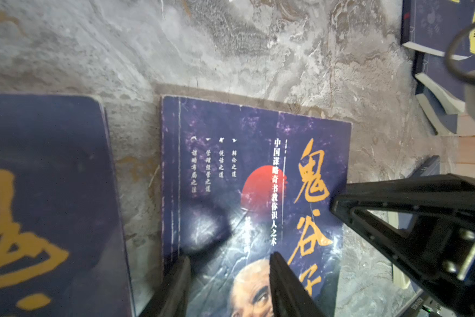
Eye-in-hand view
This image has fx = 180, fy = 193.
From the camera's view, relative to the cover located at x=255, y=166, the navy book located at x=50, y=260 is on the left.
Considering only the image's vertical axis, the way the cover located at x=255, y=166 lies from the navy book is up.
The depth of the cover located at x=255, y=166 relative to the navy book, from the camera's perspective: farther.
